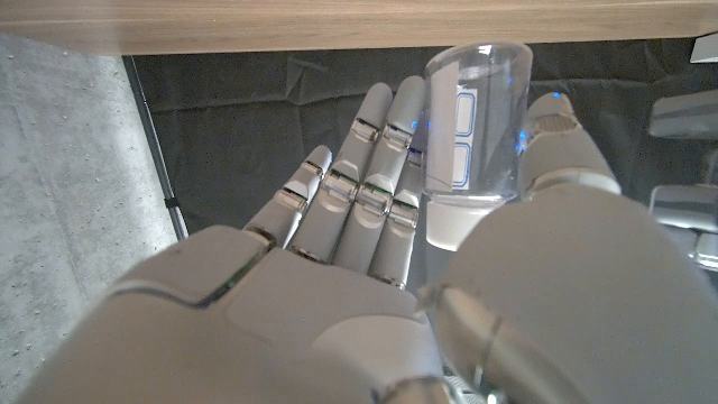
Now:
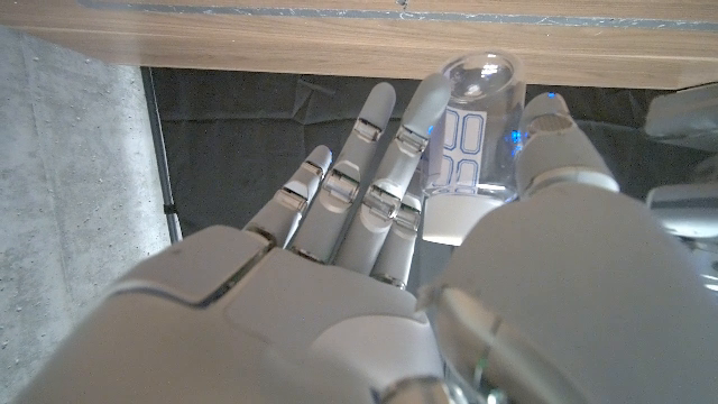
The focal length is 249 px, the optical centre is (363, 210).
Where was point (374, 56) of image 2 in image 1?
[367, 25]
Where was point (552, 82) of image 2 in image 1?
[561, 39]
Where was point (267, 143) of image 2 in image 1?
[262, 128]
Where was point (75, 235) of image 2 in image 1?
[80, 236]
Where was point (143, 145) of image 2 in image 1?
[135, 139]
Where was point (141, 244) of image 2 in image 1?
[147, 239]
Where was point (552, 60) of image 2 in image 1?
[561, 14]
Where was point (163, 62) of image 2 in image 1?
[144, 49]
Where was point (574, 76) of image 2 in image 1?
[585, 31]
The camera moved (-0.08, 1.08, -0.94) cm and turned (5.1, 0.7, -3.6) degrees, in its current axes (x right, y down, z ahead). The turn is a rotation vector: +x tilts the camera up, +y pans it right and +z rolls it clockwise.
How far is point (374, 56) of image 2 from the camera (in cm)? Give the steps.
In image 1: (367, 25)
Lens distortion: small, but non-square pixels can throw off triangulation
Depth: about 46.0 cm
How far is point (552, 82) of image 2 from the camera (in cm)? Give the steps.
In image 1: (561, 39)
Lens distortion: small, but non-square pixels can throw off triangulation
Depth: about 56.1 cm
